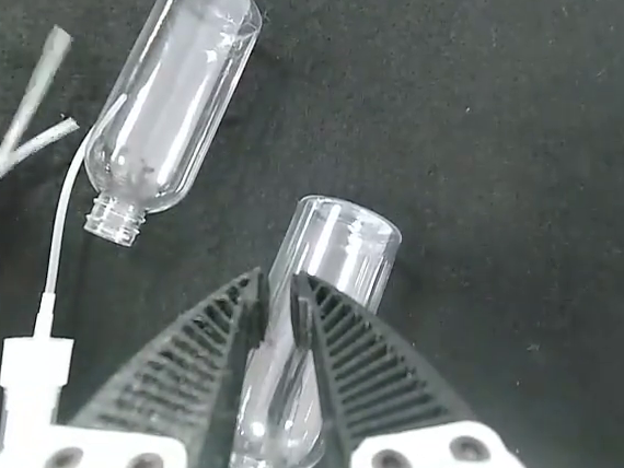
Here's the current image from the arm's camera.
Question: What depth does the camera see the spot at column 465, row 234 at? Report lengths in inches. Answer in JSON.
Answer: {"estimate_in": 8.2}

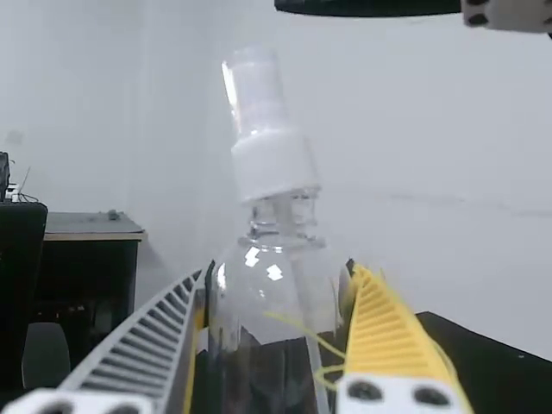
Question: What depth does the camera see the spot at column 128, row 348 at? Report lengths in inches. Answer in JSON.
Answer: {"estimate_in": 3.5}

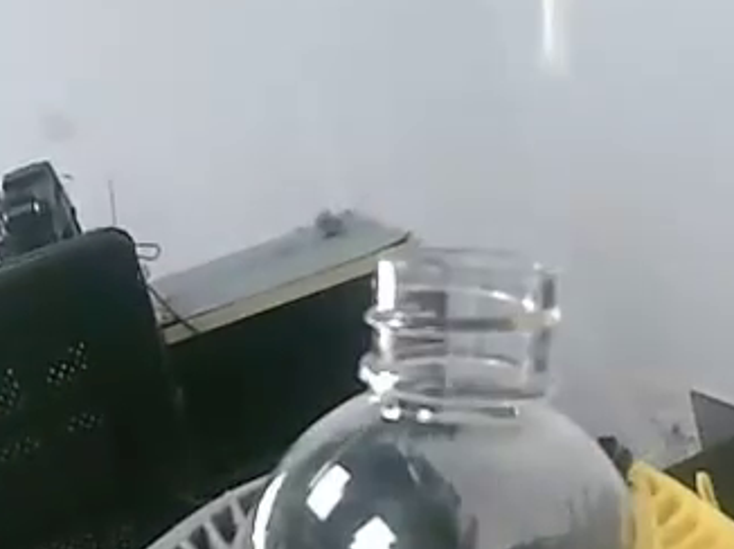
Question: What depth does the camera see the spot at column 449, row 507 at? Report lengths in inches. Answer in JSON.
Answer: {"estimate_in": 3.9}

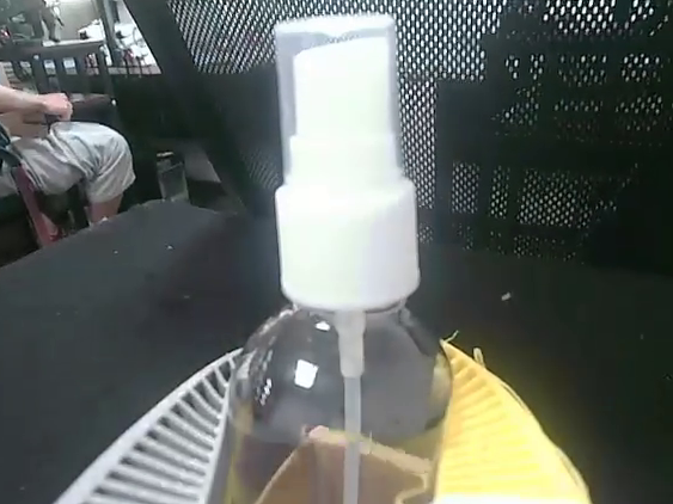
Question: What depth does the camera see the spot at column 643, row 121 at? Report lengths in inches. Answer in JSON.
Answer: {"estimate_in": 11.4}

